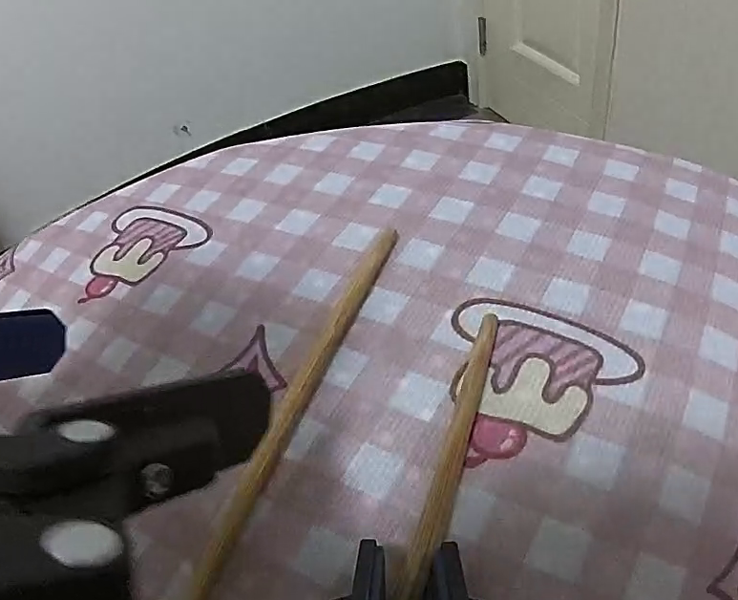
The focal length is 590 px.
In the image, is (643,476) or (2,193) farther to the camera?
(2,193)

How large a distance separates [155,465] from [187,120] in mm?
1489

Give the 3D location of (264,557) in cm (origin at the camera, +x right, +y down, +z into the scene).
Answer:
(-2.5, 5.9, 12.6)

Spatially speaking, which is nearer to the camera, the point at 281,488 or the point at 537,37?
the point at 281,488

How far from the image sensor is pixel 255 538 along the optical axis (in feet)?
0.426

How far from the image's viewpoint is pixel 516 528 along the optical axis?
12.2cm

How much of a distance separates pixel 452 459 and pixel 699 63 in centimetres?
35.6

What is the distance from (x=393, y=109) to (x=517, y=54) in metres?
0.397

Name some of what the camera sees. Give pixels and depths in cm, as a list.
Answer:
- free chopstick (302, 404): 15.3 cm

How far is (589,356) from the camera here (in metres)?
0.151

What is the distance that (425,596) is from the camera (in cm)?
11.5

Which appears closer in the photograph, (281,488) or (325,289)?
(281,488)

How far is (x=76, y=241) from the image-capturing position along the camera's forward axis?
0.231 m

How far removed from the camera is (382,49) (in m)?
1.498

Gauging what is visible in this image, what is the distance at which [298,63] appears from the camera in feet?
4.726

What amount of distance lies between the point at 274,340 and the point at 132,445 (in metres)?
0.094

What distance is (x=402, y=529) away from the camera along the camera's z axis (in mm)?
126

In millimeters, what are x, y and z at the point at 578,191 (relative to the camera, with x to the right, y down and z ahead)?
(73, -41, 200)
